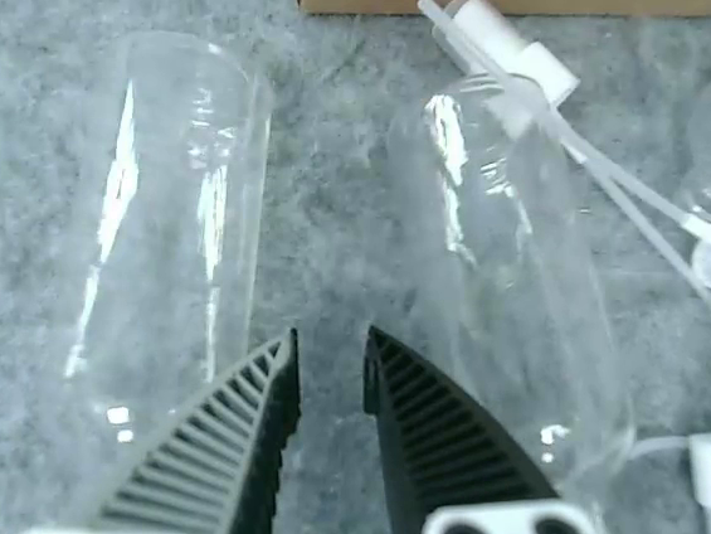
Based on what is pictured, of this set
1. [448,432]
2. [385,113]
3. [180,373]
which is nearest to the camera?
[448,432]

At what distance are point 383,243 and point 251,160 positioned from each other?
0.05 metres

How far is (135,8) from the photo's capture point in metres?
0.19

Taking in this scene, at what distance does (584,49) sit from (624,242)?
2.73 inches

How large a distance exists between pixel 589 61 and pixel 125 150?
0.510ft

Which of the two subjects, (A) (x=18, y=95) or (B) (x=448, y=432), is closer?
(B) (x=448, y=432)

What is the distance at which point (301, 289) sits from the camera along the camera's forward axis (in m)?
0.17

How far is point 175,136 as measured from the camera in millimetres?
179

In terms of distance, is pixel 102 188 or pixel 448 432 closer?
pixel 448 432

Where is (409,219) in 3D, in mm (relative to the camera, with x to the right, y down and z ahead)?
(17, -15, 177)

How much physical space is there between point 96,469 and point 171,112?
10.8cm

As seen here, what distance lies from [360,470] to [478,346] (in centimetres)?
4.9

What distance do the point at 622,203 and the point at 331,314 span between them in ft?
0.33

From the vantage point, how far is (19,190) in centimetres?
17.5

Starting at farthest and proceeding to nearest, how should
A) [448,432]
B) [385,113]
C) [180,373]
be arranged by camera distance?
[385,113] > [180,373] > [448,432]

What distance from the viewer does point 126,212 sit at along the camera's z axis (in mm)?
170

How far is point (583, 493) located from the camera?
0.514 ft

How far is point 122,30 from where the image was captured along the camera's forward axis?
0.626 feet

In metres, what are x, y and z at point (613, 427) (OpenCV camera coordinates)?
(0.074, 0.046, 0.162)

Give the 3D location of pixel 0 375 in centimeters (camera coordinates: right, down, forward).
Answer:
(-10.0, 3.1, 16.0)

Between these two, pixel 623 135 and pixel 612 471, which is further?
pixel 623 135

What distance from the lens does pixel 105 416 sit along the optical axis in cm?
15.5

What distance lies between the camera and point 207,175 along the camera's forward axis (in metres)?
0.18
